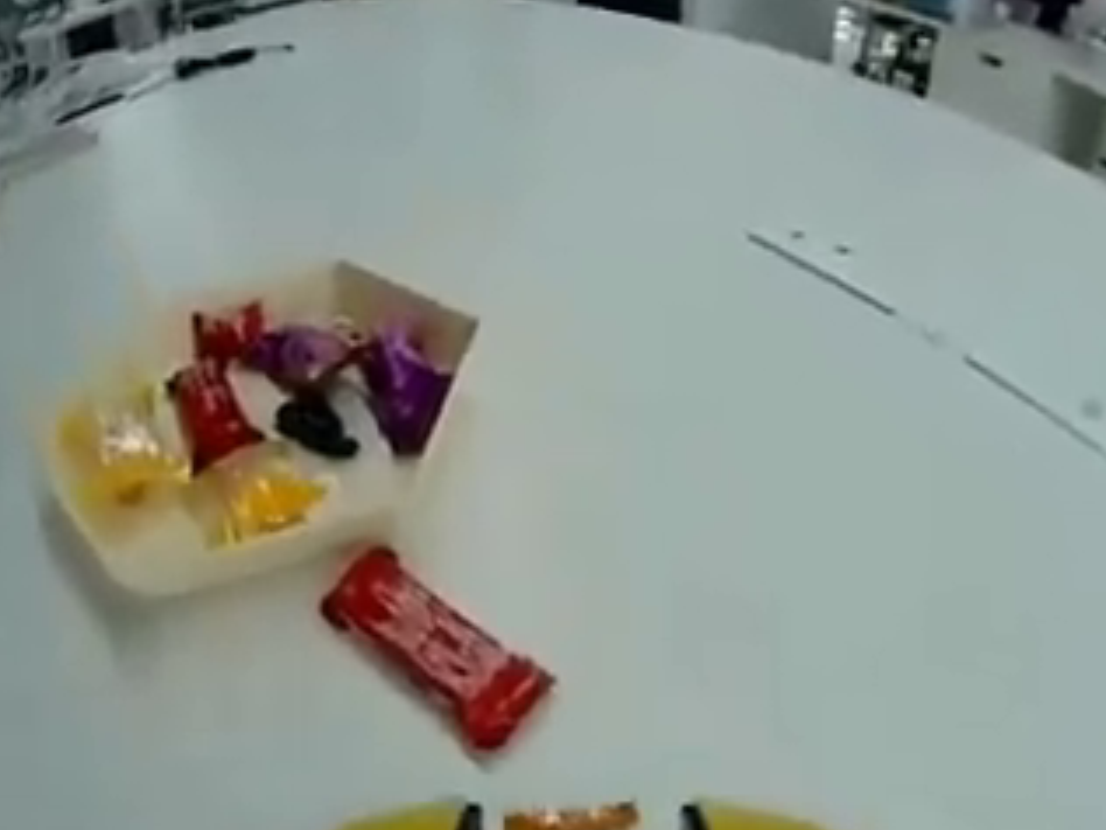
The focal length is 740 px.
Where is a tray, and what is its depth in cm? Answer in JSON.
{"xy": [148, 544], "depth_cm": 26.6}
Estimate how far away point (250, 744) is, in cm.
21.8
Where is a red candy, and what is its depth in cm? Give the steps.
Position in the image: (456, 667)
Opposite edges: (409, 678), (461, 612)
Size in the image = √((461 − 409)² + (678 − 612)²) = 84 px
Real size ≈ 2.9 cm
Distance from the camera = focal length × real size ÷ size in the image = 740 × 2.9 ÷ 84 = 25.5 cm
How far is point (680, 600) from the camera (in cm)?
26.7
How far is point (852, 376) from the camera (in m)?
0.369
